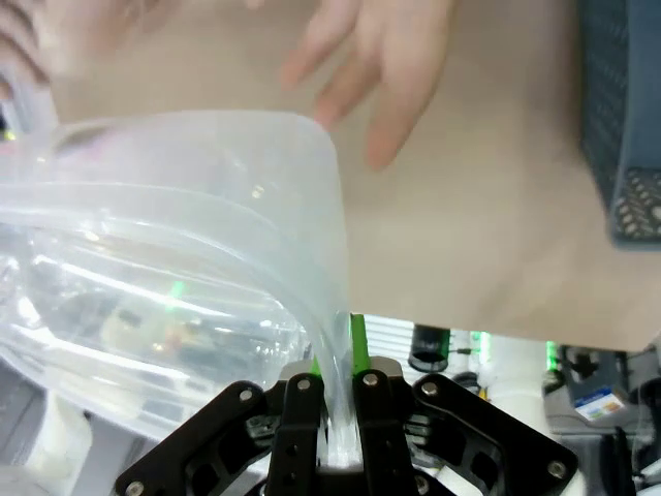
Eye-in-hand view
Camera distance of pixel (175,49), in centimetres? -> Close to 34.4cm.
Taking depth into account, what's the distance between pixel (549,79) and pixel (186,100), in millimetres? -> 385mm or so.
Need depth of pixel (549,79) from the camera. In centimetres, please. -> 27.2cm.
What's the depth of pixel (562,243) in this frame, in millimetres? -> Looks like 383mm.
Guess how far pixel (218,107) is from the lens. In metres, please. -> Around 0.387m.
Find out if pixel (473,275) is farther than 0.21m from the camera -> yep
